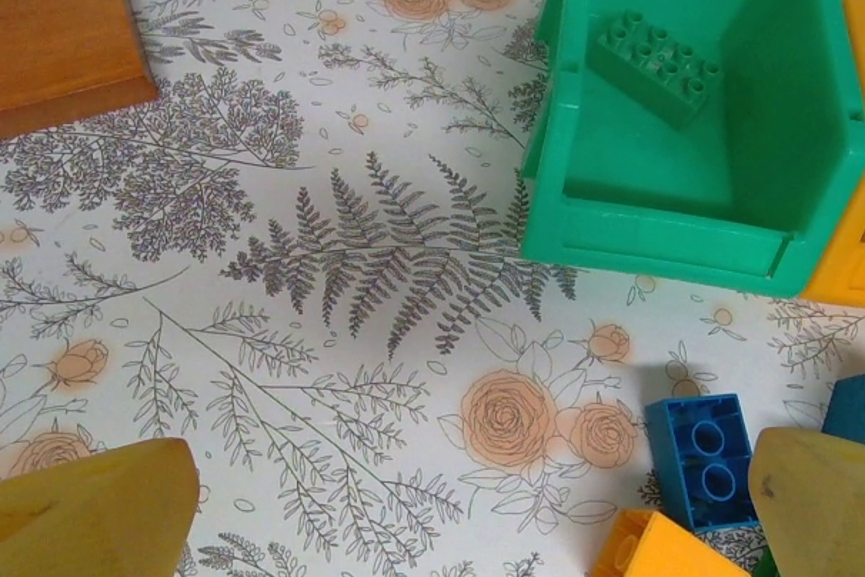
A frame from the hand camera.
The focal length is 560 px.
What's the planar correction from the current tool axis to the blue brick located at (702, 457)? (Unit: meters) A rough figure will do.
0.09 m right and 0.09 m down
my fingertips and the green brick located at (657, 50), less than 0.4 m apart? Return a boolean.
True
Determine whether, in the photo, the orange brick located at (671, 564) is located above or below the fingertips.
Below
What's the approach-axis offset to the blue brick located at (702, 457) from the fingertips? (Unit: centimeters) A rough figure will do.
~9 cm
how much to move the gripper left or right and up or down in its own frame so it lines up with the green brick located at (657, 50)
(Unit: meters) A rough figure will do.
0.10 m right and 0.04 m up
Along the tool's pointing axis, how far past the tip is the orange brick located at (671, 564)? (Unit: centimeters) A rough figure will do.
~5 cm
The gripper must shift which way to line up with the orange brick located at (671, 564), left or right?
Right
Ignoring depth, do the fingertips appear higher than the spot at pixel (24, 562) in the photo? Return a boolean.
True
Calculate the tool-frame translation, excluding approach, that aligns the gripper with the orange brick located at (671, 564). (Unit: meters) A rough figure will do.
0.07 m right and 0.10 m down
